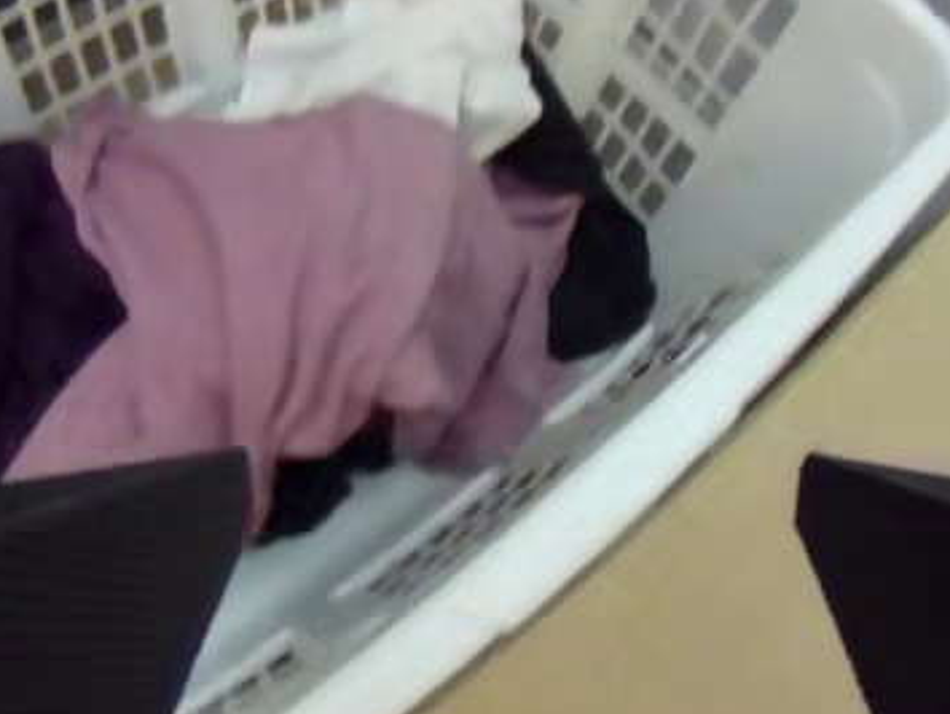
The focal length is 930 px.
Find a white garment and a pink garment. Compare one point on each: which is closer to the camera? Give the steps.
White garment: at (419, 36), depth ≈ 51.7 cm
Pink garment: at (331, 267), depth ≈ 35.5 cm
Comparison: 35.5 < 51.7
Closer to the camera: pink garment
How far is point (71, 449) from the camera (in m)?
0.329
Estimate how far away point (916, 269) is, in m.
0.318
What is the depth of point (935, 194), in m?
0.352
